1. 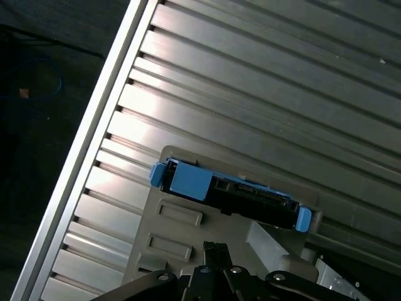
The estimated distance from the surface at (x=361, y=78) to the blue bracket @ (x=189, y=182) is 30.9 cm.
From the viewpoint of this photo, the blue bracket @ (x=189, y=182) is 17.4 cm away.
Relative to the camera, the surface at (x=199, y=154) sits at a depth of 33.2 cm.
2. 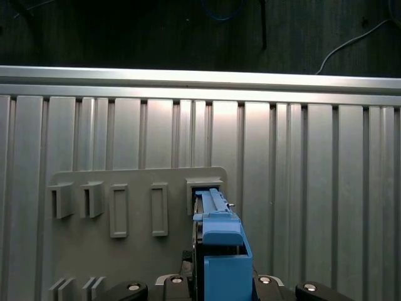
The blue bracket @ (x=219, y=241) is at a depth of 11.1 cm.
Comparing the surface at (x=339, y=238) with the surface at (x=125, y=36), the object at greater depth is the surface at (x=125, y=36).
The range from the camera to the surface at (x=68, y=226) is 28.9 cm.
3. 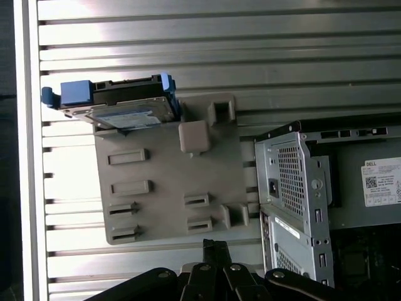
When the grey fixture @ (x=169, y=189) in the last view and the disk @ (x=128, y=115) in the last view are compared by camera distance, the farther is the grey fixture.
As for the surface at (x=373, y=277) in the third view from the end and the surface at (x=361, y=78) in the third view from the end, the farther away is the surface at (x=361, y=78) in the third view from the end.
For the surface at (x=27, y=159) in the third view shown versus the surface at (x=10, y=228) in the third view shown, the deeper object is the surface at (x=10, y=228) in the third view shown.
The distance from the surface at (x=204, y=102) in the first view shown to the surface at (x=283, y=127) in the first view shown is 11.3 cm.
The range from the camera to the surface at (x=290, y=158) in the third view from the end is 33.5 cm.
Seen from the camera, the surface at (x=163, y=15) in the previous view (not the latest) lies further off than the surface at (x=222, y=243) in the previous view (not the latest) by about 103.3 cm.
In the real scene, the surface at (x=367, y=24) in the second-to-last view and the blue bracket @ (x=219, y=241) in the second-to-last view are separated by 147.8 cm, point to point.
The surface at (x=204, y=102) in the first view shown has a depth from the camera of 33.4 cm.
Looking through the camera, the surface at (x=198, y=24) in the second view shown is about 114.7 cm away.
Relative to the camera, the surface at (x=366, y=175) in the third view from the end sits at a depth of 33.8 cm.
